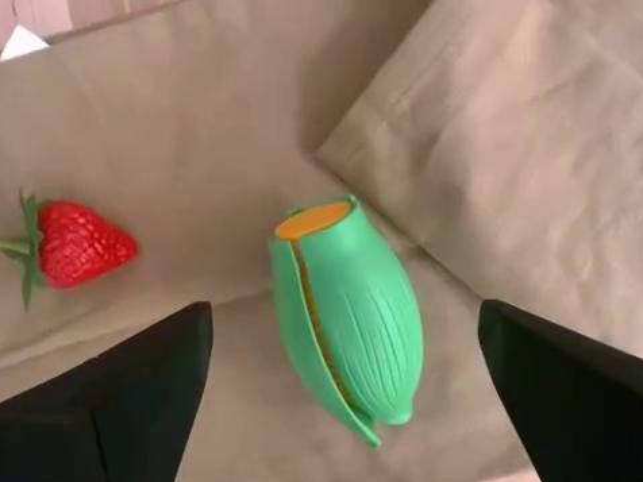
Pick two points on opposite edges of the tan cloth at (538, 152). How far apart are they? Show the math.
Actual span ~ 10.4 cm
Edge pixels: (478, 292), (591, 33)
Span in pixels = sqrt((591 - 478)**2 + (292 - 33)**2) = 283 px
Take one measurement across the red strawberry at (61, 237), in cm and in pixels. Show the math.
Actual span ~ 3.2 cm
Edge pixels: (43, 201), (83, 281)
Span in pixels = sqrt((83 - 43)**2 + (281 - 201)**2) = 89 px
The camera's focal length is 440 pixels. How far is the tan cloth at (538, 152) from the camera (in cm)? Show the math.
Distance from the camera = focal length * actual span / span in pixels = 440 * 10.4 / 283 = 16.2 cm
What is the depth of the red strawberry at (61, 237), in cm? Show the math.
Distance from the camera = focal length * actual span / span in pixels = 440 * 3.2 / 89 = 15.8 cm
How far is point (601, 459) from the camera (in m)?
0.068
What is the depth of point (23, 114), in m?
0.170
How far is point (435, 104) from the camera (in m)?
0.170
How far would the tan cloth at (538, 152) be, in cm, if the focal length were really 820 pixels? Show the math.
Distance from the camera = focal length * actual span / span in pixels = 820 * 10.4 / 283 = 30.1 cm
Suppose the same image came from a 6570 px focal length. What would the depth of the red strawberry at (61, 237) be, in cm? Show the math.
Distance from the camera = focal length * actual span / span in pixels = 6570 * 3.2 / 89 = 236.2 cm
